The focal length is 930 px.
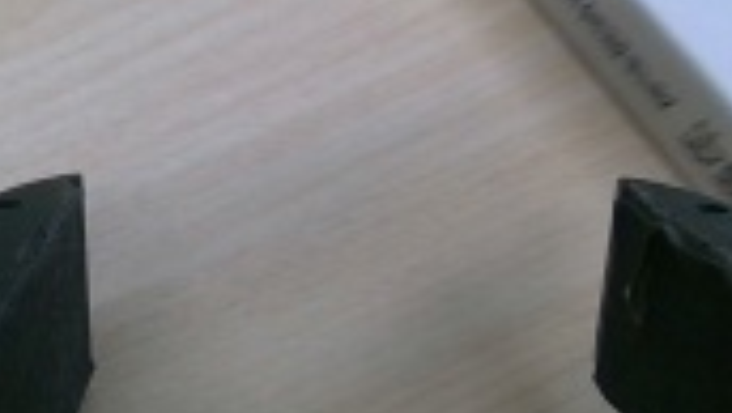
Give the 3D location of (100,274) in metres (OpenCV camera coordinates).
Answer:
(-0.033, 0.009, 0.113)

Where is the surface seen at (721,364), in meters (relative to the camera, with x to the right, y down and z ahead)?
(0.029, 0.013, 0.080)

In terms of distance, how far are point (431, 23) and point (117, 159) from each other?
5.0 cm

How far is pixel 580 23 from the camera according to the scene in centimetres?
13.9

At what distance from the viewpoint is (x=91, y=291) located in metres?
0.11

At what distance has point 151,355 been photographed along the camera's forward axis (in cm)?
11.0

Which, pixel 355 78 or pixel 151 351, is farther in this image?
pixel 355 78

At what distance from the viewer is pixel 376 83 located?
5.17 inches

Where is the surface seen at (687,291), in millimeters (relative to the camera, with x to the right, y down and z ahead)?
(28, 7, 84)

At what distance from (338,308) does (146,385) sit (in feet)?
0.08

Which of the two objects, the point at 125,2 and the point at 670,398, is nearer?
the point at 670,398

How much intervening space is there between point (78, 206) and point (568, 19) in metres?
0.08

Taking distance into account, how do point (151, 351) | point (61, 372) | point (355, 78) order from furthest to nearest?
point (355, 78) → point (151, 351) → point (61, 372)

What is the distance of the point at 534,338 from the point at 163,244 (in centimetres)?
4.9

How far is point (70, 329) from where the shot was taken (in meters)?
0.09

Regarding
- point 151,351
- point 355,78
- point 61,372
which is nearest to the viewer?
point 61,372

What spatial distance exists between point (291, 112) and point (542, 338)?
45 millimetres

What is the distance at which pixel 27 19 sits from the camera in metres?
0.12

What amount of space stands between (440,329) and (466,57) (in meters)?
0.04

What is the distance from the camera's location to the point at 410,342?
117 millimetres

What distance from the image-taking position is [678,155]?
0.14 m

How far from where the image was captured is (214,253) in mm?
117

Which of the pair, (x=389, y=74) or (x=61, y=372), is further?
(x=389, y=74)
